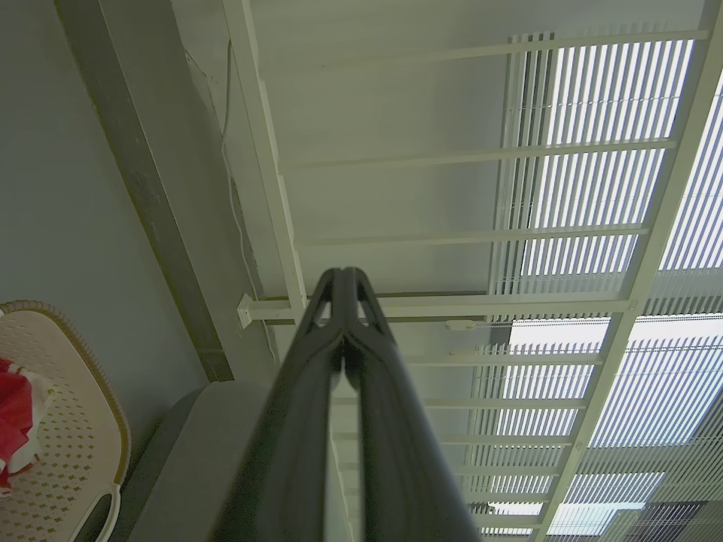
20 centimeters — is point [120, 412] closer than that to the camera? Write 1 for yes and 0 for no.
0
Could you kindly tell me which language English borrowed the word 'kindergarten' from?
German
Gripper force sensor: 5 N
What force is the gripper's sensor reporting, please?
The gripper's force sensor reads 5 N.
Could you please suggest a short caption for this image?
Gripper beneath pale beams and bright slats
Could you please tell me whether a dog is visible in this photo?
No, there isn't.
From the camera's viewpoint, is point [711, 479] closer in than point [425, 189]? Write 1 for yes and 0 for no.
0
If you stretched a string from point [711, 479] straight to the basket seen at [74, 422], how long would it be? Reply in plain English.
I'd say 219 centimeters.
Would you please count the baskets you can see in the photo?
There is one basket.
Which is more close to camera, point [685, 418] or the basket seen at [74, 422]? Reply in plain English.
The basket seen at [74, 422] sits closer.
